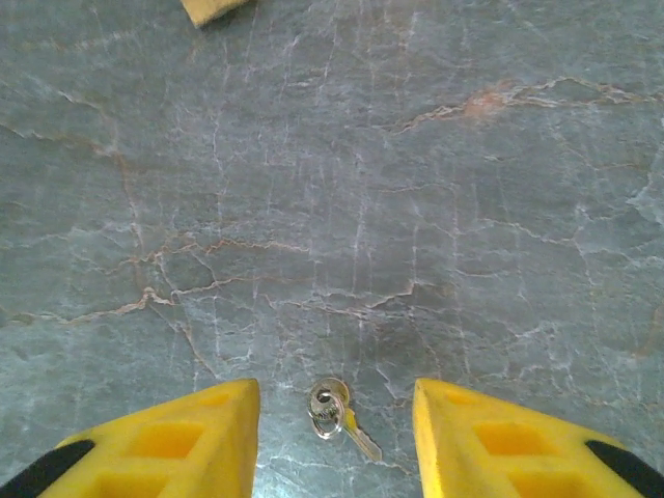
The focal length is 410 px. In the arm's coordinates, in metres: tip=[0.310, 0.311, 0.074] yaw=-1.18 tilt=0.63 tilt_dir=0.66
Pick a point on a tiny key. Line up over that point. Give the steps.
Tiny key: pixel (339, 414)
Where the gripper would land: (365, 364)
Offset right in the picture: about -0.009 m
Offset up in the picture: about -0.018 m
Picture right, in the arm's axes = (cos(yaw), sin(yaw)) = (cos(-1.18), sin(-1.18)) = (0.381, -0.925)
Picture up, in the arm's axes = (-sin(yaw), cos(yaw)) = (0.925, 0.381)
Move = offset right * picture right + offset up * picture up = -0.009 * (0.381, -0.925) + (-0.018) * (0.925, 0.381) = (-0.020, 0.001) m
Target = tip + move = (0.310, 0.311) + (-0.020, 0.001) = (0.290, 0.312) m
Distance to move = sqrt((-0.020)^2 + 0.001^2) = 0.02002 m
Lined up before moving (within 0.02 m)? 0.02002 >= 0.02, so no
